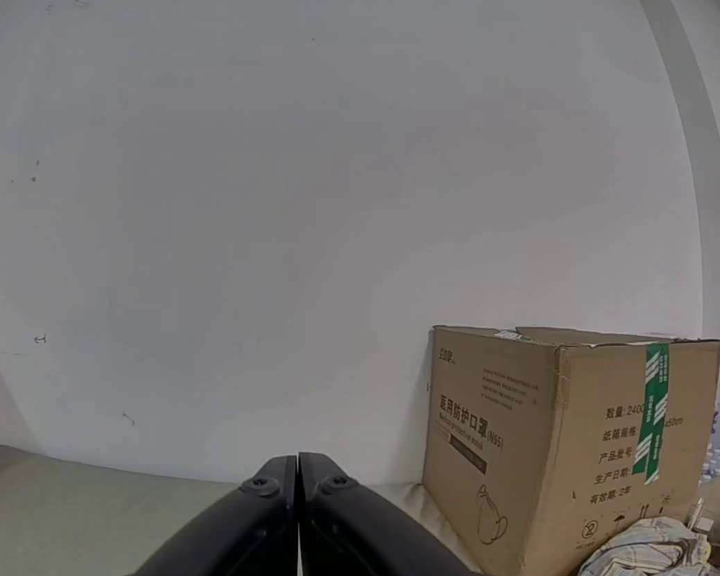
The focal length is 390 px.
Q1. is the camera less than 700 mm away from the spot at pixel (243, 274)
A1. No.

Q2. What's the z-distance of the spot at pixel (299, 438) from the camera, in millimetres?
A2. 1112 mm.

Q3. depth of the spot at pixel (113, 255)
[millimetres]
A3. 1038 mm.

